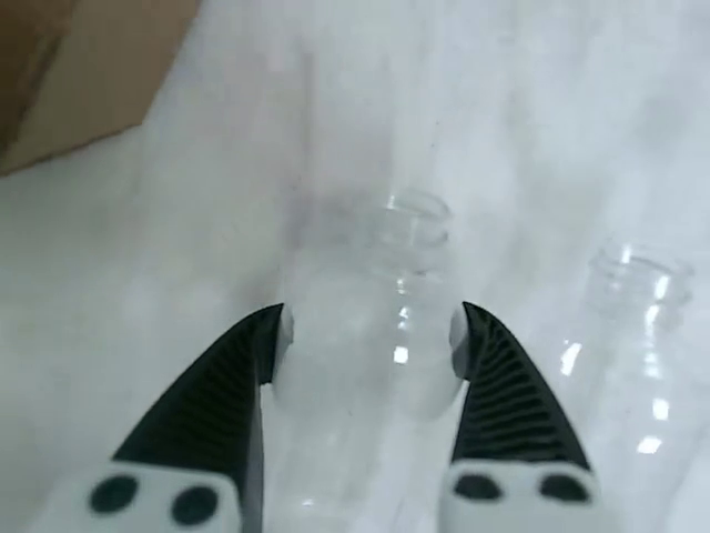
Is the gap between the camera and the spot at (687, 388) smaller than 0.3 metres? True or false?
true
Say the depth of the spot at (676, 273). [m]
Its depth is about 0.128 metres.
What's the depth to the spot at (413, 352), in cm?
About 14.0 centimetres from the camera.
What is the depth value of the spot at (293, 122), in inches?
Somewhere near 4.7 inches.
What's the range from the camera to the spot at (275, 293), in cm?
Around 13.6 centimetres.
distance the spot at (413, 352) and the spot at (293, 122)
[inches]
roughly 2.7 inches
